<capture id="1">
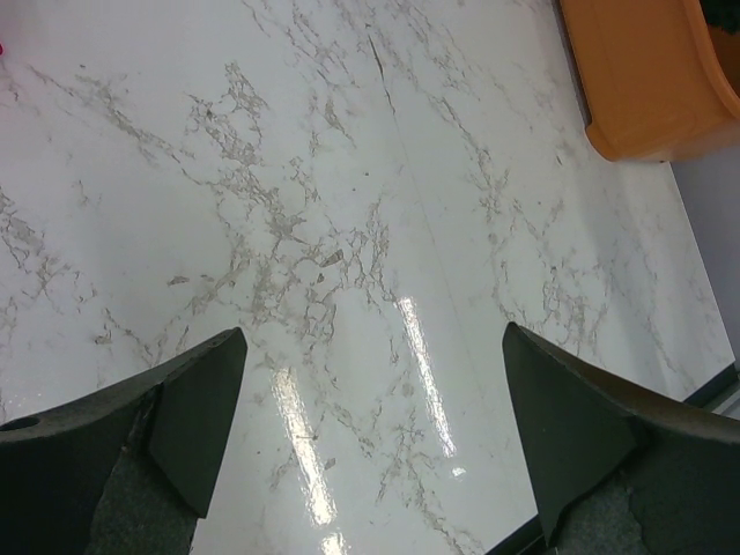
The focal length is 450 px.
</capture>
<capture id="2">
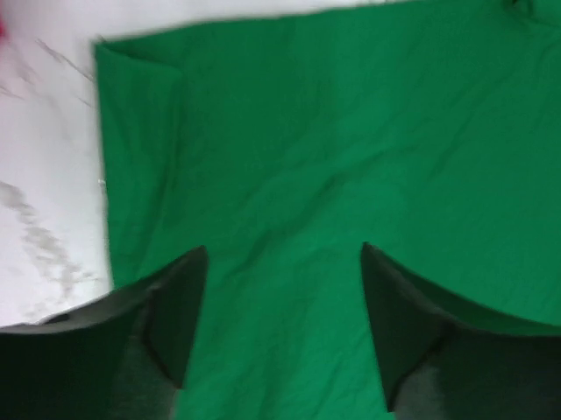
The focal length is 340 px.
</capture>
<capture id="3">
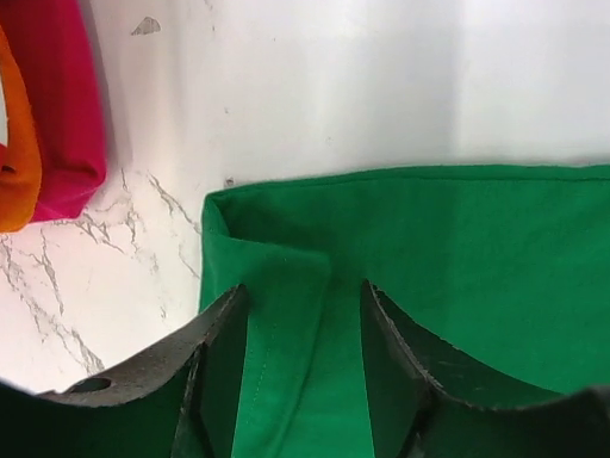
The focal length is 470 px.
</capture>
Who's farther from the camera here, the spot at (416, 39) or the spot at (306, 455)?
the spot at (306, 455)

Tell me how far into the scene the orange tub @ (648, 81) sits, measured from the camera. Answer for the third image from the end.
53.0 centimeters

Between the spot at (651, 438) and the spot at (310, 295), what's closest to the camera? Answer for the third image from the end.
the spot at (651, 438)

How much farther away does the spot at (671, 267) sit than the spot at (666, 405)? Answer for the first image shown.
58.1 centimeters

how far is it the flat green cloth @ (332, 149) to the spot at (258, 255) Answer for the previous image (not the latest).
9.8 centimeters

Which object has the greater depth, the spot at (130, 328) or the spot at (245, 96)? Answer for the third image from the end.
the spot at (245, 96)

